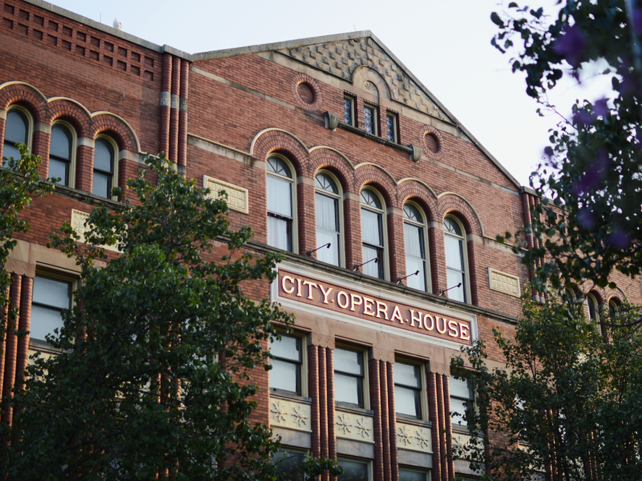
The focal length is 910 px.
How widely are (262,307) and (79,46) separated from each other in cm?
935

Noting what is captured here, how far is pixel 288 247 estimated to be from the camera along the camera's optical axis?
2189 centimetres

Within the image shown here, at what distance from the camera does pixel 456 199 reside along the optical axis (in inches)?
1008

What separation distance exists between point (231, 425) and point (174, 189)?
12.6 feet

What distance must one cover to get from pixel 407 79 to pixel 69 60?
10.2 meters

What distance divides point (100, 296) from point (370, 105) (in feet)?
45.0

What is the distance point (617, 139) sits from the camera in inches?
399

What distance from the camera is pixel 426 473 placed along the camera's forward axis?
860 inches

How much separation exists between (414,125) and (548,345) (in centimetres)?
871

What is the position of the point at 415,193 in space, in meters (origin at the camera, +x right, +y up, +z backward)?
(2.55, 1.27, -24.62)

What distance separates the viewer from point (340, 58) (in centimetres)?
2482

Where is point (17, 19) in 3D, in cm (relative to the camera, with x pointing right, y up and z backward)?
(-645, 470, -1940)

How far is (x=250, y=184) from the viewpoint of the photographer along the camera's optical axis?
2145 cm

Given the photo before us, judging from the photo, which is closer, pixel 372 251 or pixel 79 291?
pixel 79 291

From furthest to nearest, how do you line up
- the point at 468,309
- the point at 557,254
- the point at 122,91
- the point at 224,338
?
1. the point at 468,309
2. the point at 122,91
3. the point at 224,338
4. the point at 557,254

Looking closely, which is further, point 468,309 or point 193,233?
point 468,309

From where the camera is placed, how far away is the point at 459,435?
22.6 m

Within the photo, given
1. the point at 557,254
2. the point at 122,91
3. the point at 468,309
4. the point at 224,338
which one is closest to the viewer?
the point at 557,254

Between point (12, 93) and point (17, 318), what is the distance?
4.91 m

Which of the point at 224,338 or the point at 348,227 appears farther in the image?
the point at 348,227

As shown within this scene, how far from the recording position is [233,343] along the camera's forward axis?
1429 centimetres

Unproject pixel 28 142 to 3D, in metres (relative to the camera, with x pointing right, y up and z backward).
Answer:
(-5.99, 2.02, -18.74)

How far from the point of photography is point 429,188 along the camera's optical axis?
2499 centimetres
